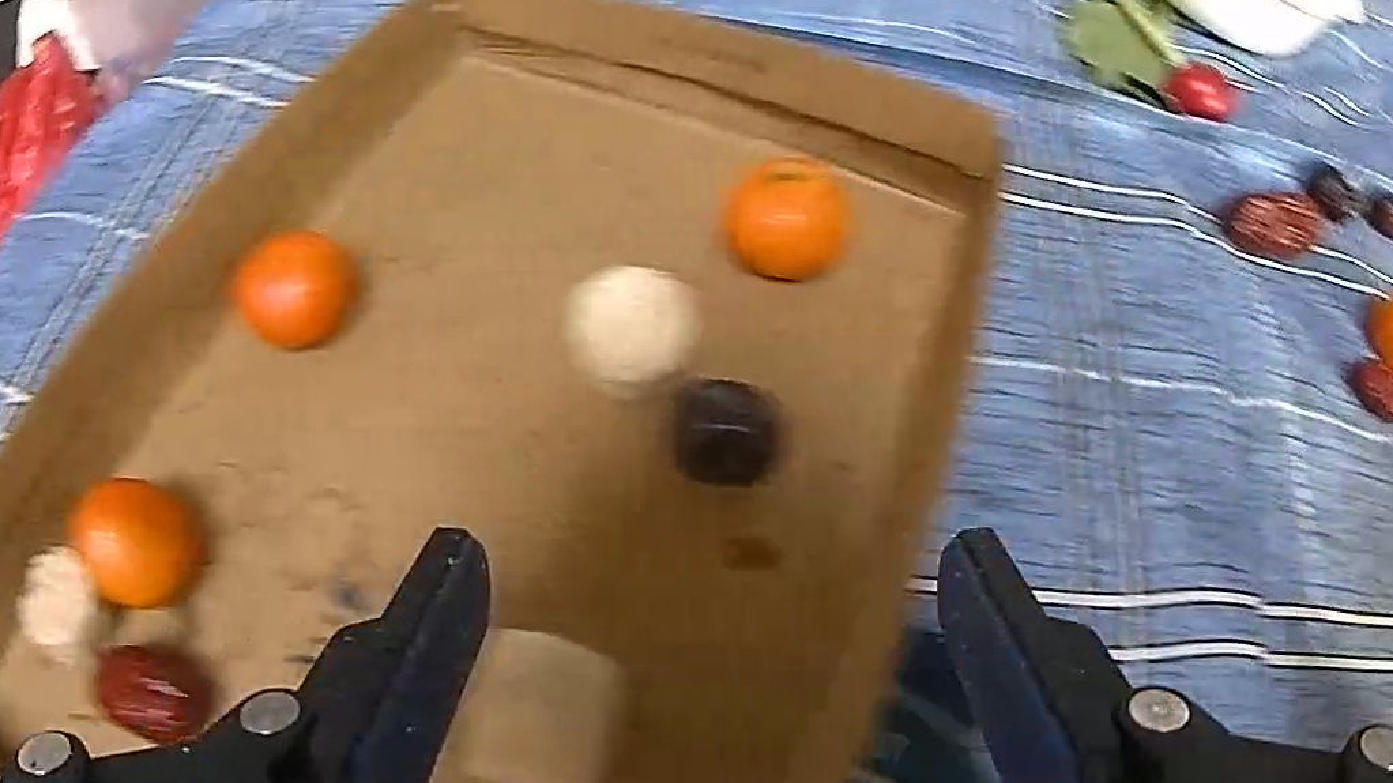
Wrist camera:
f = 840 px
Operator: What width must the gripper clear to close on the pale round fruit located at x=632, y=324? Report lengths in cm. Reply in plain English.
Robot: A gripper closing on the pale round fruit located at x=632, y=324 needs an opening of about 3.5 cm.
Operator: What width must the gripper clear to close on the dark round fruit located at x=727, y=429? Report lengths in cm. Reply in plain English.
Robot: A gripper closing on the dark round fruit located at x=727, y=429 needs an opening of about 2.6 cm.
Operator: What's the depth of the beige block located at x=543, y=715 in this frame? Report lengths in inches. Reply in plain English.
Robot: The beige block located at x=543, y=715 appears at a camera distance of 5.7 in.
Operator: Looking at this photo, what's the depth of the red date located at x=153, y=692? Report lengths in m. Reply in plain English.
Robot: In this image, the depth of the red date located at x=153, y=692 is roughly 0.142 m.
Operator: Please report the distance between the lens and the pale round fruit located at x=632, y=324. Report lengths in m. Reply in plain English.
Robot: In this image, the depth of the pale round fruit located at x=632, y=324 is roughly 0.201 m.
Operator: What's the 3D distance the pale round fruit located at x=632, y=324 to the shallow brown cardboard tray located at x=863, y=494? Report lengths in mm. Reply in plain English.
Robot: The pale round fruit located at x=632, y=324 and the shallow brown cardboard tray located at x=863, y=494 are 71 mm apart.
